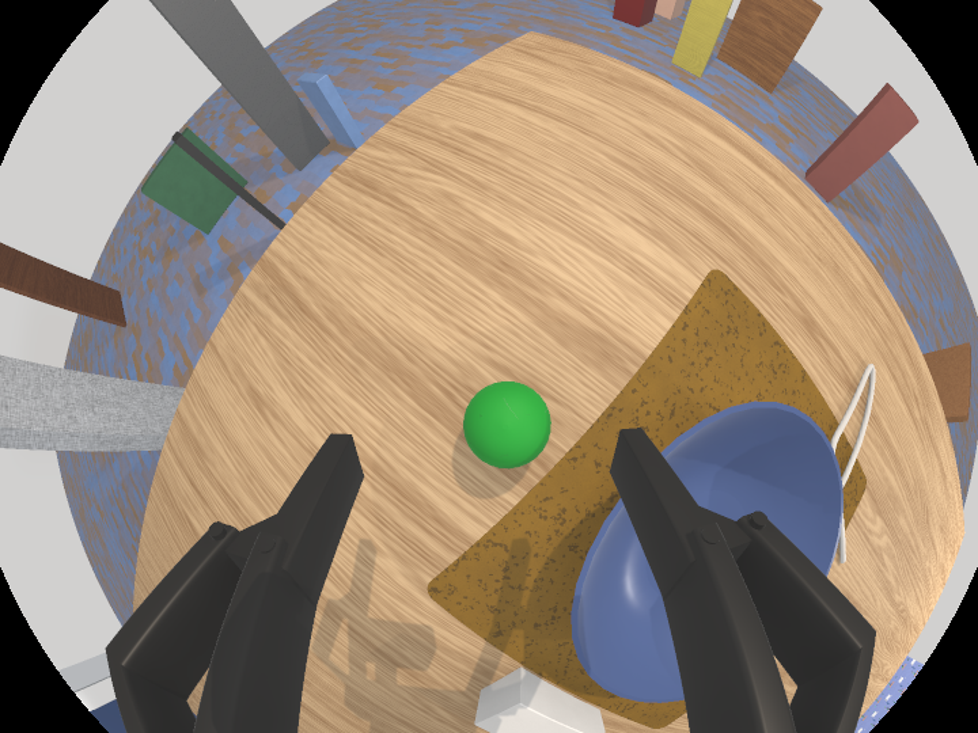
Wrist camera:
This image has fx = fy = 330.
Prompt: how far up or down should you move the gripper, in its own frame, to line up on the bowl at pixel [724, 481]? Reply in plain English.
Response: Around 6.5 cm down, I think.

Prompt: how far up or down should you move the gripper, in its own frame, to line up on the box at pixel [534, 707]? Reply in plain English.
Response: Around 17.1 cm down, I think.

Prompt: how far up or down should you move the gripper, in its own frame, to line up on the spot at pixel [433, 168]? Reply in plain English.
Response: Around 10.9 cm up, I think.

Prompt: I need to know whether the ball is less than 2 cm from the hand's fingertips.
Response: Nope.

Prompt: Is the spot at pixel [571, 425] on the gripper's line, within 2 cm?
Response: Nope.

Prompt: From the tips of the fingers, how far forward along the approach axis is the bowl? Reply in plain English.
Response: Approx. 3.6 cm.

